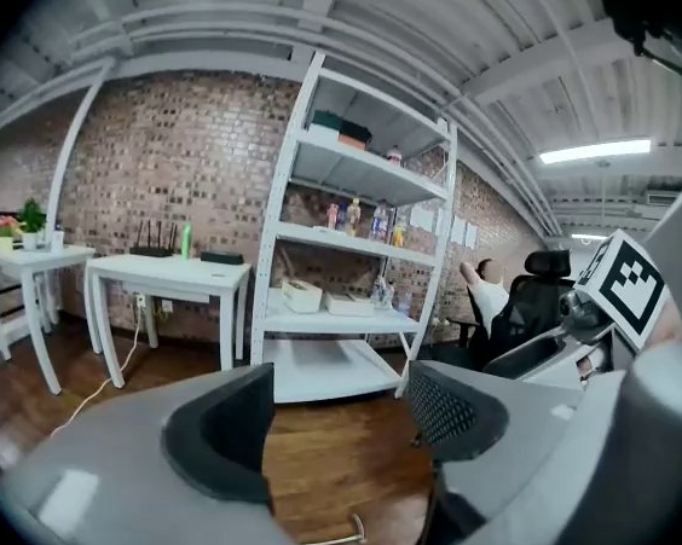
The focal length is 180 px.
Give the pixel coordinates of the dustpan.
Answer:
[345,539]

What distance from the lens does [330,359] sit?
123.3 cm

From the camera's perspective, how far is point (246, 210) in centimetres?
119.5

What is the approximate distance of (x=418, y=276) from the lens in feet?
5.88

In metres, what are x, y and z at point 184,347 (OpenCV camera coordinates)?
(-1.234, 0.582, 1.123)

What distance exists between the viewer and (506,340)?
2.565 feet

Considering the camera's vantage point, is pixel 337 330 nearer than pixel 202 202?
Yes

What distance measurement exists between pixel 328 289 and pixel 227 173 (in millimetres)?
1165

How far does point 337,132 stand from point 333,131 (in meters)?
0.02

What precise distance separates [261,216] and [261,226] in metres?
0.07

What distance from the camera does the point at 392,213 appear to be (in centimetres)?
152.9

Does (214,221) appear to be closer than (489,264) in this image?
Yes

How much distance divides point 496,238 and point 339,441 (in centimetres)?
313.8

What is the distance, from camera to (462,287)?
6.835ft

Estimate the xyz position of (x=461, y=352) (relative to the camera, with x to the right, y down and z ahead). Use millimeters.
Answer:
(751, 498, 960)

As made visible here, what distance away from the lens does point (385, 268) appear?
158.5 cm

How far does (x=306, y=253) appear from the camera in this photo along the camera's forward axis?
137.3 centimetres

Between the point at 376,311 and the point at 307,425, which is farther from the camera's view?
the point at 376,311
